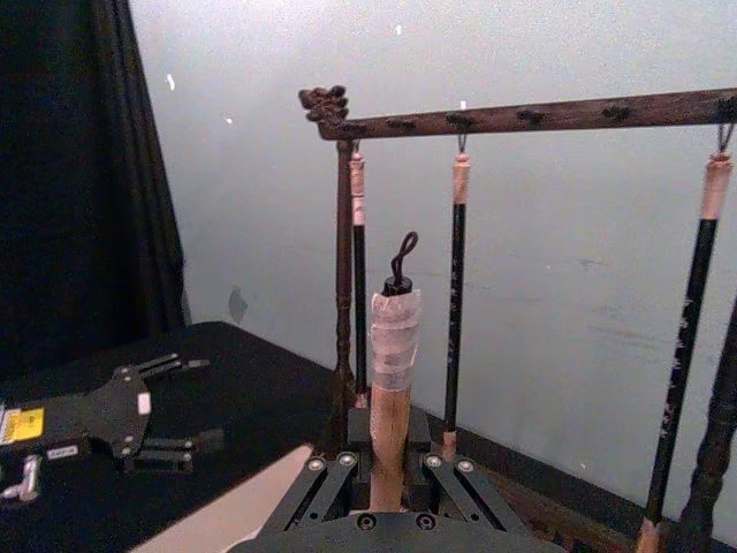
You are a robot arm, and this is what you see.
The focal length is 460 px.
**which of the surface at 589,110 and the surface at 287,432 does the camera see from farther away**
the surface at 287,432

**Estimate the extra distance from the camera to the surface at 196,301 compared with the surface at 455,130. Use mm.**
approx. 700 millimetres

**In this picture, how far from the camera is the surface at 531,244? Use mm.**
approx. 434 millimetres

